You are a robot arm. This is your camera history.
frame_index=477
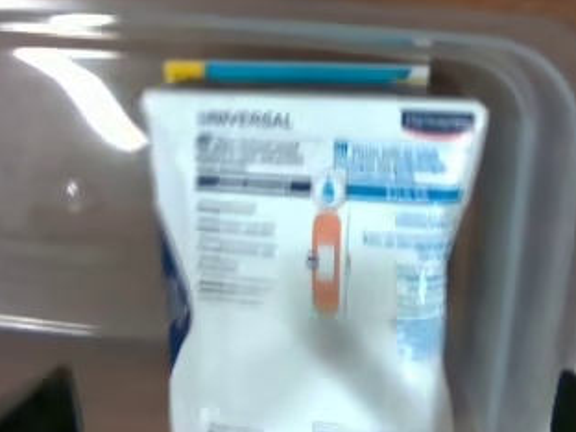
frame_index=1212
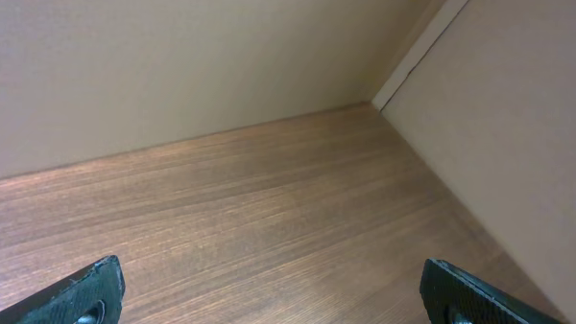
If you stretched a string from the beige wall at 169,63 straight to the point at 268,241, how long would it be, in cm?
Approx. 26.9 centimeters.
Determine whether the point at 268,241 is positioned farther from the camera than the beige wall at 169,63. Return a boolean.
True
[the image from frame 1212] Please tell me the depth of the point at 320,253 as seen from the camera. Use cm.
Approx. 45.5 centimeters.
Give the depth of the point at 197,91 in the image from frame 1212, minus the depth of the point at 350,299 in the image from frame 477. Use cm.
29.6 centimeters.
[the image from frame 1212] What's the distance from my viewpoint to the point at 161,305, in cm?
Approx. 35.6 centimeters.
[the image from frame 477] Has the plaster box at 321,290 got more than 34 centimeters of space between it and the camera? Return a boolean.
False
